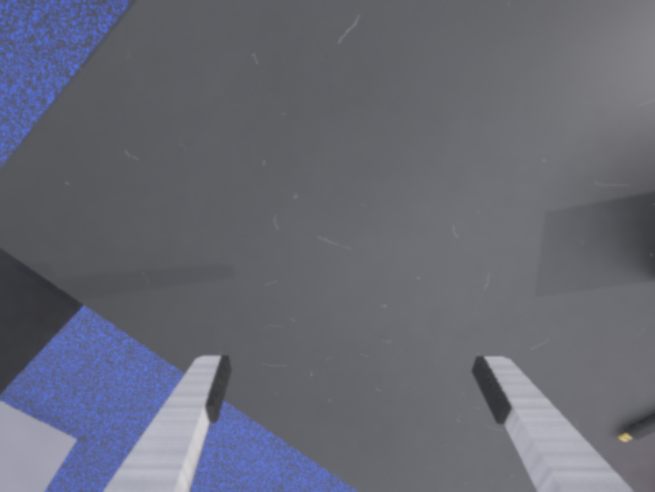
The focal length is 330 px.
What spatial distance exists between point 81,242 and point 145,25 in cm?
10.6

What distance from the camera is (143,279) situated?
0.169 meters

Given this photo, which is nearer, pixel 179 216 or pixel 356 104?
pixel 356 104

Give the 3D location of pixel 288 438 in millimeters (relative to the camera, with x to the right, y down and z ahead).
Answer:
(-30, 146, 247)

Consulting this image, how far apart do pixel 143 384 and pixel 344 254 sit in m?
1.837

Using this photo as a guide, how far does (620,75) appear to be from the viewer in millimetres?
124

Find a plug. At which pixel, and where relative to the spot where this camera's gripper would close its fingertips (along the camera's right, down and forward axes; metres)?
(652, 422), offset (0.213, 0.084, 0.128)

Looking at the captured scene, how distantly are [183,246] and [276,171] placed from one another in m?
0.062

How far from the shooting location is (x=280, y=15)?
112mm

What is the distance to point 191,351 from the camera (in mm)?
198

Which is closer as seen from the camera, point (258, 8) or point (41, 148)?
point (258, 8)

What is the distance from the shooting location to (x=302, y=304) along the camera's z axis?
179mm

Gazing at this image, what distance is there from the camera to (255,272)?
0.168 meters

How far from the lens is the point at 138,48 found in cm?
11.6

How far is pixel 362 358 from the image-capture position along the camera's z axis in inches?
7.96

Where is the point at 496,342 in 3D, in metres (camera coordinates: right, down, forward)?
(0.098, 0.057, 0.195)

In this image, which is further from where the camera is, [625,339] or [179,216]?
[625,339]

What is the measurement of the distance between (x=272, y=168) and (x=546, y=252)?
138 mm
